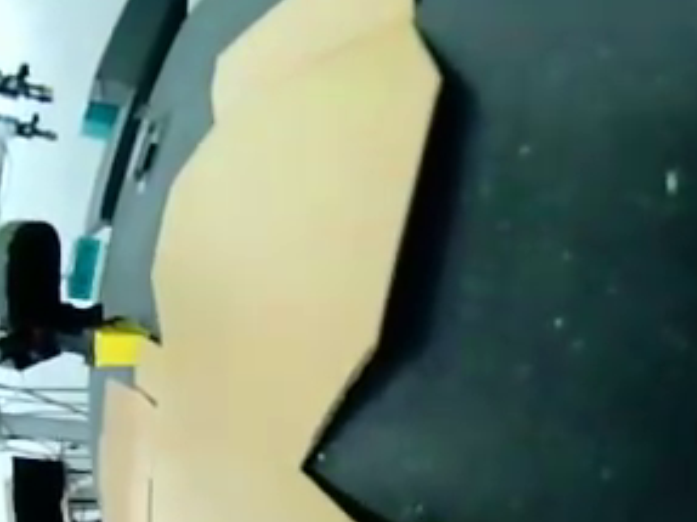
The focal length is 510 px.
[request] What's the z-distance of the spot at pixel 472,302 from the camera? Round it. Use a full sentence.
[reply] From the lens, the spot at pixel 472,302 is about 10 cm away.
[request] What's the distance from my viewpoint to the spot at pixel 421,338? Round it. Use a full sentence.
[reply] The camera is separated from the spot at pixel 421,338 by 11 cm.
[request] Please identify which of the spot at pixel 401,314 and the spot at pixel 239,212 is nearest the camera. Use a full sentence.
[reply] Of the spot at pixel 239,212 and the spot at pixel 401,314, the one nearer the lens is the spot at pixel 401,314.
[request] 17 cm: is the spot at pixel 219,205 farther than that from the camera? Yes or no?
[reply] Yes
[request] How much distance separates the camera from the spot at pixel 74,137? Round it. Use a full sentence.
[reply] The camera sees the spot at pixel 74,137 at a depth of 277 cm.
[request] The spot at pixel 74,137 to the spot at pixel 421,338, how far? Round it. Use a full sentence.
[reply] The distance from the spot at pixel 74,137 to the spot at pixel 421,338 is 328 cm.
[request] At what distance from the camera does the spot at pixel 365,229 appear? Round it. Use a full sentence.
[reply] The spot at pixel 365,229 lies at roughly 13 cm from the camera.
